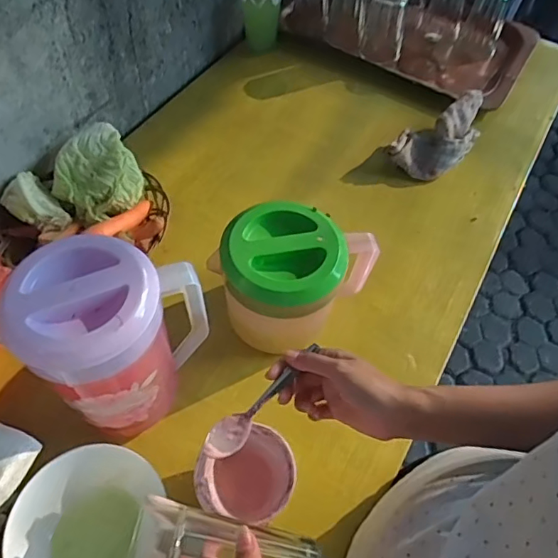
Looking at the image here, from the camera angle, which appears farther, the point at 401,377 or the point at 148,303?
the point at 401,377

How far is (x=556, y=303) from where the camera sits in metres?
1.62

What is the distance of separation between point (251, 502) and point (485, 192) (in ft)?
1.88

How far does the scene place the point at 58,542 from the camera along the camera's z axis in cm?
53.9

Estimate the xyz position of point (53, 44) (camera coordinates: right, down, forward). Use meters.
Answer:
(-0.286, -0.298, 0.645)

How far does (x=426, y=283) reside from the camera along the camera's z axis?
2.366ft

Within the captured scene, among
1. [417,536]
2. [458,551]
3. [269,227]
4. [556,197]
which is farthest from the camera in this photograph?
[556,197]

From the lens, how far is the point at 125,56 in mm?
768

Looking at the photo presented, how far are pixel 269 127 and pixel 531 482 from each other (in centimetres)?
69.2

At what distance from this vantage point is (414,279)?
28.43 inches

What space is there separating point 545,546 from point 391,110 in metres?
0.78

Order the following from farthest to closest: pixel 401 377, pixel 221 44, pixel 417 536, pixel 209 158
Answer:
pixel 221 44 > pixel 209 158 > pixel 401 377 > pixel 417 536

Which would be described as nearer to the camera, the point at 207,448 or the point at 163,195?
the point at 207,448

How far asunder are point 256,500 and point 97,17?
0.64 meters

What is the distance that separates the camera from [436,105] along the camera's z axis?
909 mm

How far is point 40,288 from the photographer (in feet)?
1.39

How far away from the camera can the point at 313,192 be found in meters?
0.81

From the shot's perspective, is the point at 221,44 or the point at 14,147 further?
the point at 221,44

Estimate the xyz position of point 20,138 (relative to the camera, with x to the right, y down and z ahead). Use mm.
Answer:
(-339, -184, 674)

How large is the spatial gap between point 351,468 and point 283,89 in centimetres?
65.6

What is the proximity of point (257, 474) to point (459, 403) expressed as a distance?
22.7 centimetres

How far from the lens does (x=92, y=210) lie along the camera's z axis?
68.5 cm

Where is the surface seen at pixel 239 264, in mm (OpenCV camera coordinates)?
(-41, -16, 547)
